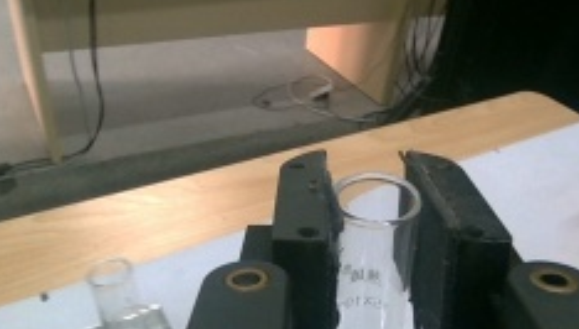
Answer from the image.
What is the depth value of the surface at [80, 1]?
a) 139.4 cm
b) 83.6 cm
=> a) 139.4 cm
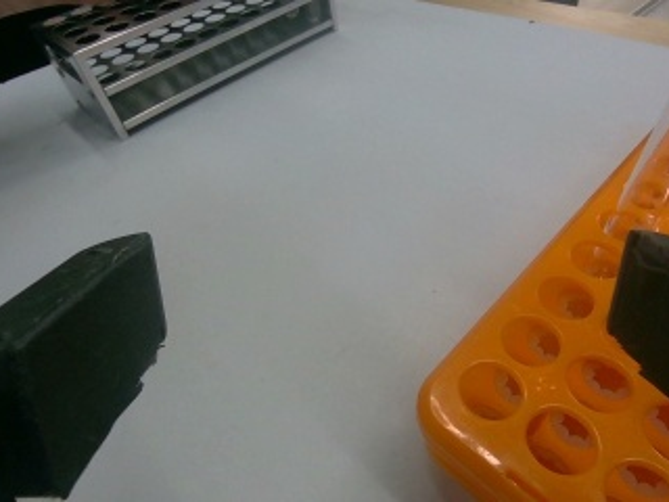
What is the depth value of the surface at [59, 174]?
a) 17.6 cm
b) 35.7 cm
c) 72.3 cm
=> b) 35.7 cm
